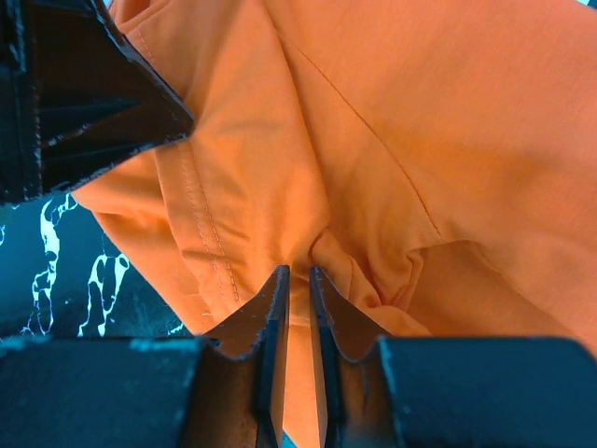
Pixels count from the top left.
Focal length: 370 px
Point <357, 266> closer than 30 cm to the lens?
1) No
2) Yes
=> 2
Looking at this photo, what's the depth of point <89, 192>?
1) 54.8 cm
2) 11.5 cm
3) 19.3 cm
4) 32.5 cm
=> 3
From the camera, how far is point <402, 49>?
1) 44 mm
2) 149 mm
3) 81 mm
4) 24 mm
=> 2
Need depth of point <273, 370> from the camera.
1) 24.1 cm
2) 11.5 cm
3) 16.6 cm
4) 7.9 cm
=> 4
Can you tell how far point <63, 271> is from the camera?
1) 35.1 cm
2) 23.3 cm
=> 2
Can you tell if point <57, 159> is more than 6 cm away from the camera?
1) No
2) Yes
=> 2
